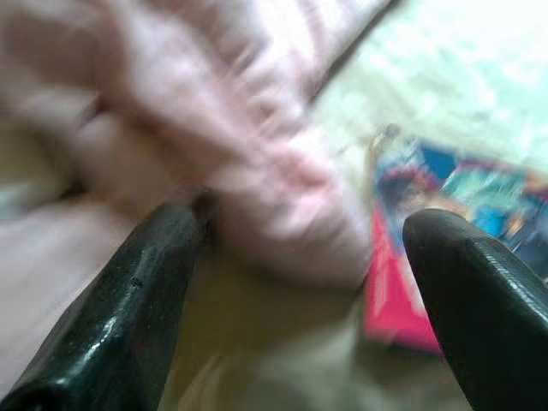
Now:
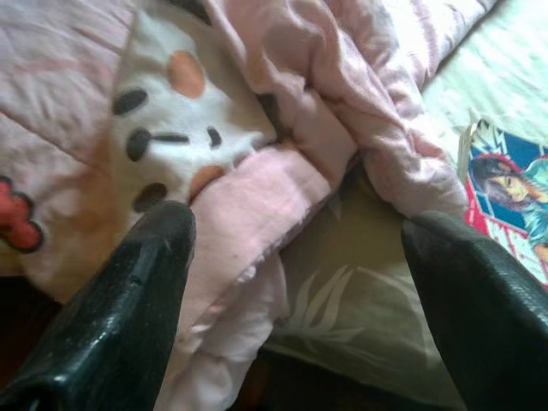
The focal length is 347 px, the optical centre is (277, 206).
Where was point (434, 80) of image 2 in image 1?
[332, 83]
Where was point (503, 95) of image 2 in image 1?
[413, 95]
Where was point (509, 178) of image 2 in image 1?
[426, 196]
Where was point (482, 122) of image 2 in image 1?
[388, 130]
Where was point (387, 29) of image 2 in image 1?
[246, 20]
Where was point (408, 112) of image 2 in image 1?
[284, 129]
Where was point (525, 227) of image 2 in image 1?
hidden
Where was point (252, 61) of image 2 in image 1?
out of view
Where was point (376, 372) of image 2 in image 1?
out of view
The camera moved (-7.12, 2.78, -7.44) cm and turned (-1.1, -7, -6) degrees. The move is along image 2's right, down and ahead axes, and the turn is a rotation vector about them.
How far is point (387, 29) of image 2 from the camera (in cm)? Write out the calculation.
Match in image 1: (246, 20)
Lens distortion: small
With the camera's turn undone = (246, 20) rotated by (1.1, 7, 6) degrees = (308, 11)
Shift in x = 308 - 387 = -79 px
Pixels from centre = 308 - 277 = 31 px
Depth = (focal length · move right - pixels from centre · move ahead) / shift = (347 · (-7.12) - 31 · (-7.44)) / (-79) = (-2470.64 - (-230.64)) / (-79) = -2240 / (-79) = 28.4 cm
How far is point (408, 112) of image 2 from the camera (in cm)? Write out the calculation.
Match in image 1: (284, 129)
Lens distortion: small
With the camera's turn undone = (284, 129) rotated by (1.1, 7, 6) degrees = (335, 124)
Shift in x = 335 - 408 = -73 px
Pixels from centre = 335 - 277 = 58 px
Depth = (focal length · move right - pixels from centre · move ahead) / shift = (347 · (-7.12) - 58 · (-7.44)) / (-73) = (-2470.64 - (-431.52)) / (-73) = -2039.12 / (-73) = 27.9 cm
